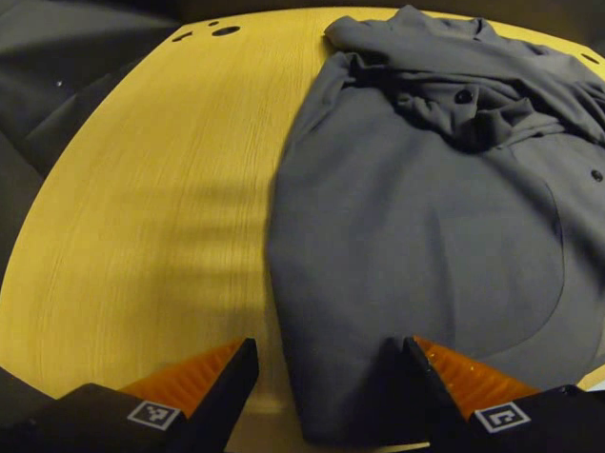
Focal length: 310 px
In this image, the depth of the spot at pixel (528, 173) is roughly 18.5cm.
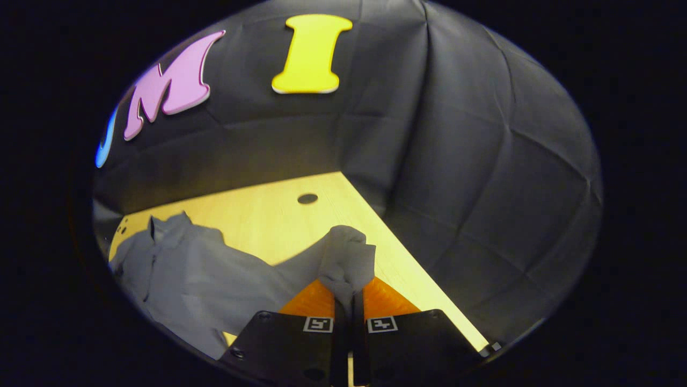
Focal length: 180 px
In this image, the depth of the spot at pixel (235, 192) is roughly 45.5cm.
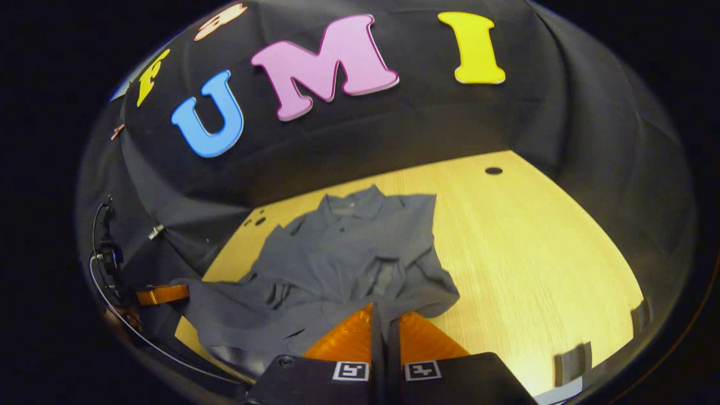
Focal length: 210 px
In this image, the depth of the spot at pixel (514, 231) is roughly 31.0cm.
